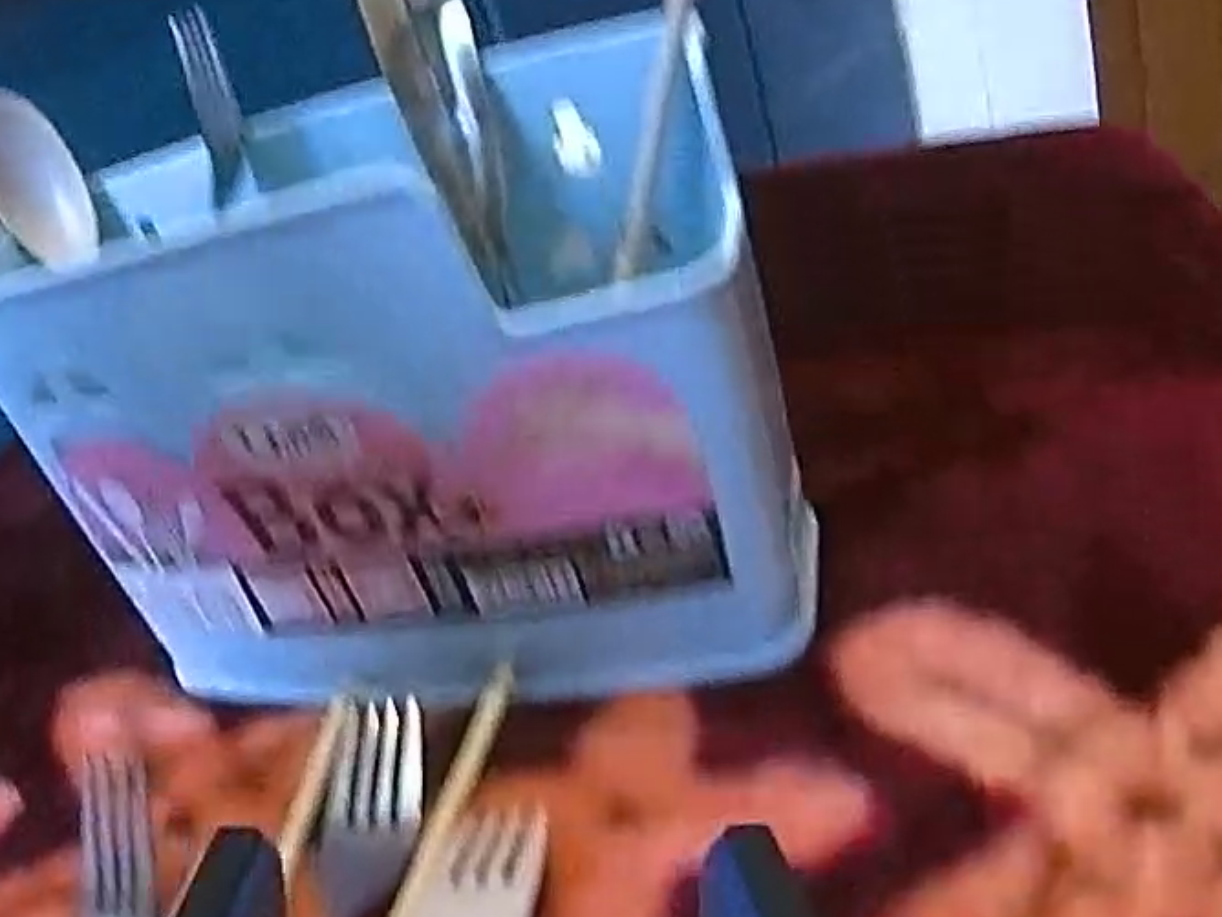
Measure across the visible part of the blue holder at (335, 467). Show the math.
Real size ≈ 15.6 cm
Opposite edges: (301, 105), (441, 700)
Size in pixels = √((441 − 301)² + (700 − 105)²) = 611 px
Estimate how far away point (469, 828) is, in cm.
25.0
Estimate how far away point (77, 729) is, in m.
0.329
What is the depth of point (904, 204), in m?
0.418
